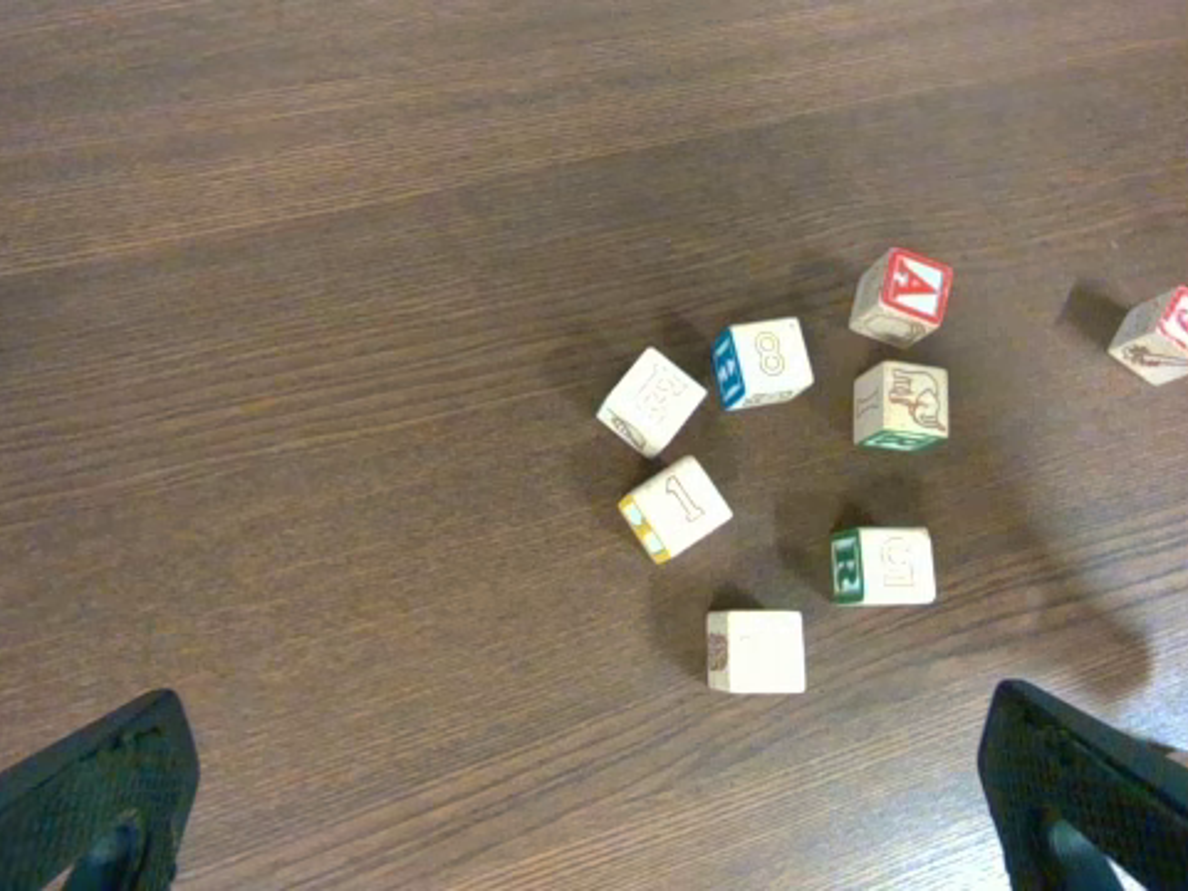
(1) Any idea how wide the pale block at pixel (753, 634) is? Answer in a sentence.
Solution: A grasp on the pale block at pixel (753, 634) requires a jaw opening of about 1.4 in.
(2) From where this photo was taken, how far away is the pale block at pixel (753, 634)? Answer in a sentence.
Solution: In this image, the depth of the pale block at pixel (753, 634) is roughly 12.1 in.
